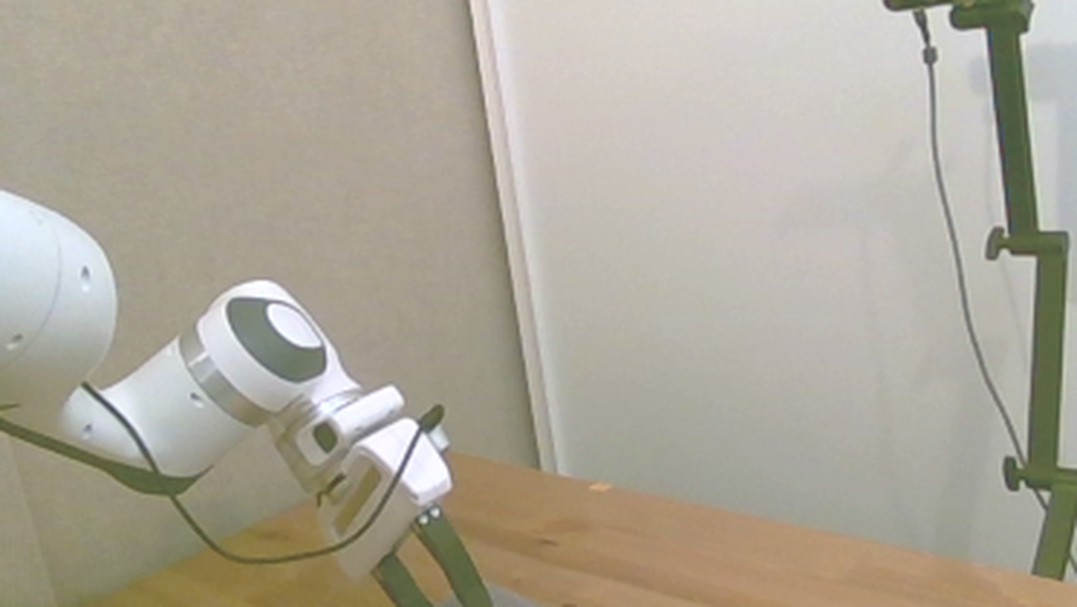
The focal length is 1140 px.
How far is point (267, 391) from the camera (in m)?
0.865
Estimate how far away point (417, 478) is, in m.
0.872
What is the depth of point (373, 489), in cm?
91.8
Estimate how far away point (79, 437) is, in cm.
79.5
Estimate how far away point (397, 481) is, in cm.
88.5
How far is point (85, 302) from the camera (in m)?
0.671
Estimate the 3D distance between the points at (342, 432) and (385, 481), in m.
0.052
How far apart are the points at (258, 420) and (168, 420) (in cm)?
6.5
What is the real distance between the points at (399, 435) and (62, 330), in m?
0.290
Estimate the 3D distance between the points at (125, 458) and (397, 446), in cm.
19.9
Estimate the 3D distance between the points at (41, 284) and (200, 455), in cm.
26.4
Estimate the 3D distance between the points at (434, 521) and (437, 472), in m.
0.045
